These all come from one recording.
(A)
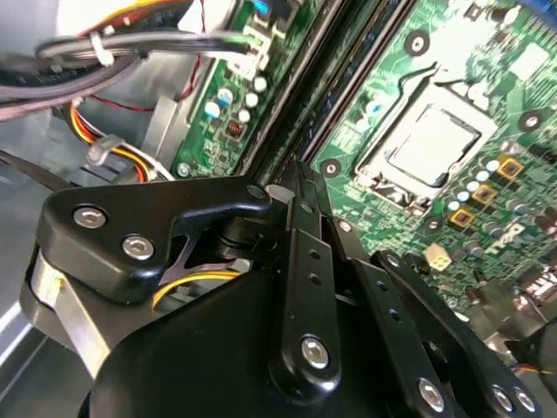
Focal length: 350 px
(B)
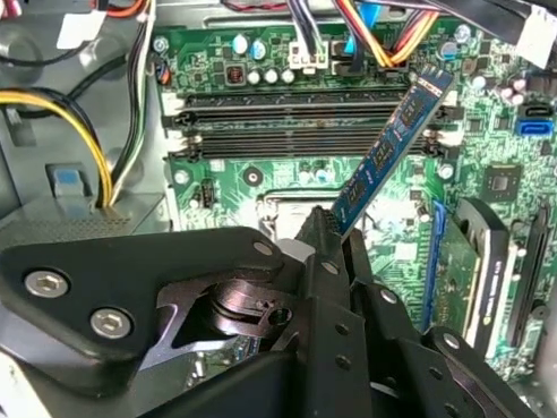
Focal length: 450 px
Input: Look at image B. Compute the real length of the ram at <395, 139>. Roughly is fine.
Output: around 6 centimeters
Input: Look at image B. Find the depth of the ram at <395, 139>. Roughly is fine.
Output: About 15 centimeters from the camera.
